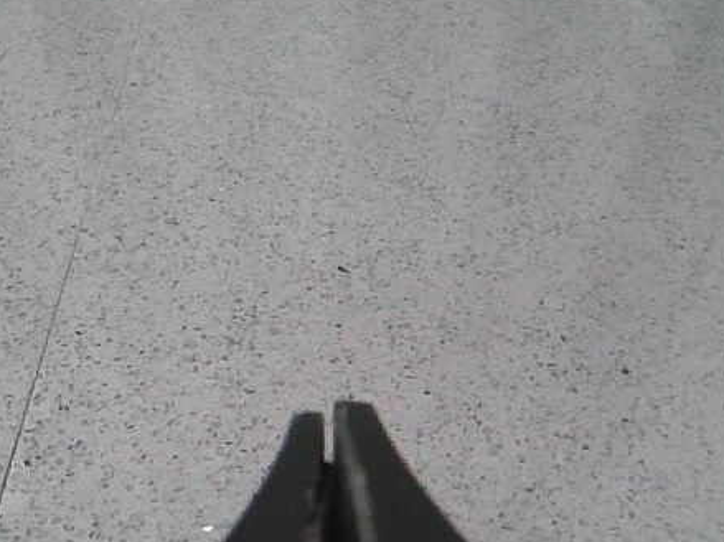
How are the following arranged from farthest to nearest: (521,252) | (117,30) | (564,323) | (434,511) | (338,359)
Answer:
(117,30)
(521,252)
(564,323)
(338,359)
(434,511)

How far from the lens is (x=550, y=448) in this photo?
0.312 meters

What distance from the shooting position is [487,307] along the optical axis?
36.1 centimetres

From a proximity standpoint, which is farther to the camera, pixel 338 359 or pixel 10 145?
pixel 10 145

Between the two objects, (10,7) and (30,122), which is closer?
(30,122)

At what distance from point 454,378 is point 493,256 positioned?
7.7 cm

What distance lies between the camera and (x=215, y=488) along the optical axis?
28.9 centimetres

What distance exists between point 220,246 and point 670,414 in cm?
20.4

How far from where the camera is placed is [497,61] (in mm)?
509

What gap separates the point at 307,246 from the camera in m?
0.379

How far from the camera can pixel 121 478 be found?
0.289 m

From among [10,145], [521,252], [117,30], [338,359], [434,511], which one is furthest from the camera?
[117,30]

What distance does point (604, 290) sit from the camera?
14.70 inches

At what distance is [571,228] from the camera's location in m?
0.402

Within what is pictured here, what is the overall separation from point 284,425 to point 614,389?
0.437ft

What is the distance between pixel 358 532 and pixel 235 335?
26.1 cm

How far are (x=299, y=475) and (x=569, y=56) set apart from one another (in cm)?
47.6

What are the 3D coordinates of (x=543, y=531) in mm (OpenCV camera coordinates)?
(62, 90, 288)

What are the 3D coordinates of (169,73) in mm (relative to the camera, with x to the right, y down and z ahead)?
(-115, -118, 477)

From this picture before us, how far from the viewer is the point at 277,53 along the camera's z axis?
50.1 cm

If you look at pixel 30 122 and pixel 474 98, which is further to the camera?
pixel 474 98

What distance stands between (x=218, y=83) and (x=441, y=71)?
13.6 centimetres

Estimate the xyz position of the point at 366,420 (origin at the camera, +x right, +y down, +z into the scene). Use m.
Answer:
(0.001, 0.020, 0.109)
